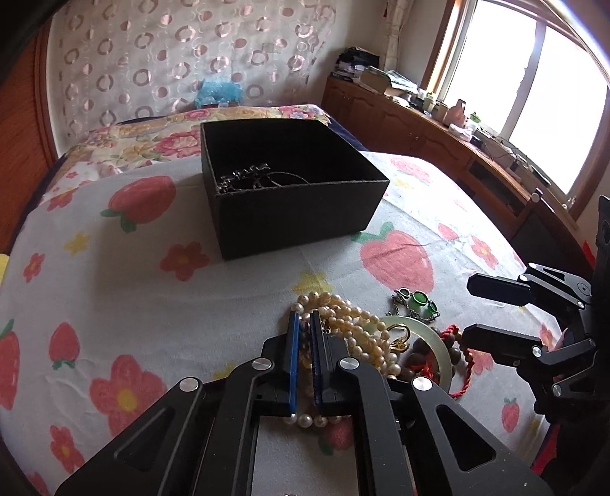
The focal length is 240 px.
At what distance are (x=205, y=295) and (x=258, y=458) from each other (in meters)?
0.103

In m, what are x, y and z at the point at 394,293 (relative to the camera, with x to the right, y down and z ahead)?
(0.069, 0.026, 0.170)

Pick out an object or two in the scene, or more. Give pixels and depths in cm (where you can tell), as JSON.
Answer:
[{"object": "black box", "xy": [297, 218], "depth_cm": 15.5}, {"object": "pearl necklace", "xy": [355, 324]}, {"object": "silver chain", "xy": [246, 172]}, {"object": "wooden cabinet", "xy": [419, 126], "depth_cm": 115.8}]

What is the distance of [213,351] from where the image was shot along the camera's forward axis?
11.9 cm

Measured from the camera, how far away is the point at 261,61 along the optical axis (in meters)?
1.374

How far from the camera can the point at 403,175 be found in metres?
0.313

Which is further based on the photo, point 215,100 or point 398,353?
point 215,100

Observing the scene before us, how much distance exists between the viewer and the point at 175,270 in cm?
14.5

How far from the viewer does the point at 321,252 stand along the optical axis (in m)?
0.182

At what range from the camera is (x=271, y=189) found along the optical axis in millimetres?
126

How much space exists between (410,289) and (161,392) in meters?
0.190

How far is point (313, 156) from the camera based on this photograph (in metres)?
0.241

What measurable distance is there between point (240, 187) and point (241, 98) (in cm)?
191.6

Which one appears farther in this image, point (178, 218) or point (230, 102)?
point (230, 102)

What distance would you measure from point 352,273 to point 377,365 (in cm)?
7.7

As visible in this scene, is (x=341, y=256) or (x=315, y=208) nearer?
(x=315, y=208)

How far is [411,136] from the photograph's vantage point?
1238 millimetres

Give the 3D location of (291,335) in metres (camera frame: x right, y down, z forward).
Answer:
(-0.006, 0.032, 0.097)
